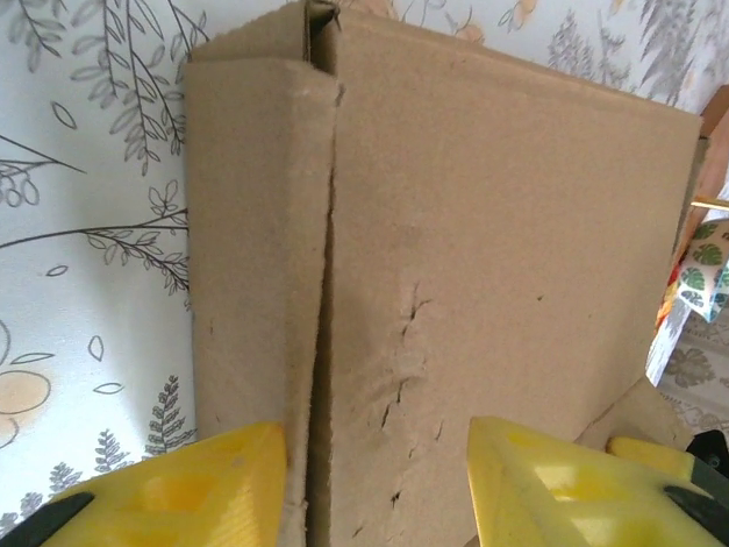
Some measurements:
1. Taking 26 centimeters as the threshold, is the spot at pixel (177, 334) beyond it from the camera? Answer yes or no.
no
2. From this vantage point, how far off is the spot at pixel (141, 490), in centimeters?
6.7 centimeters
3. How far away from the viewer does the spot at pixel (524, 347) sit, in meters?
0.157 meters
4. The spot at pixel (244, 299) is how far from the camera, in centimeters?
9.8 centimeters
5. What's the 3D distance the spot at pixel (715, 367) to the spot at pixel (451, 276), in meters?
0.796 meters
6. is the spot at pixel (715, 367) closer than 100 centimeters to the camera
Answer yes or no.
yes
